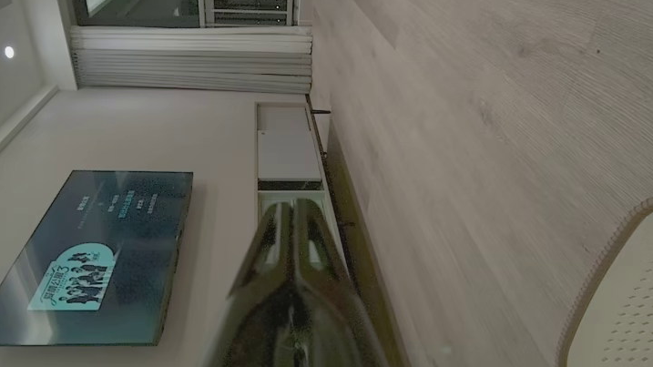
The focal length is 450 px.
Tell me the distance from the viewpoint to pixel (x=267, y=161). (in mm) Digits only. 2368
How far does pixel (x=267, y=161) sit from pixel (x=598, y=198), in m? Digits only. 1.809
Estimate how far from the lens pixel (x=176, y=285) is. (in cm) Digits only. 203.1
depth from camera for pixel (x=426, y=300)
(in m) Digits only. 1.467
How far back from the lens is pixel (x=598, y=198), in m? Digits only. 0.711
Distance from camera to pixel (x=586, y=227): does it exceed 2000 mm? no
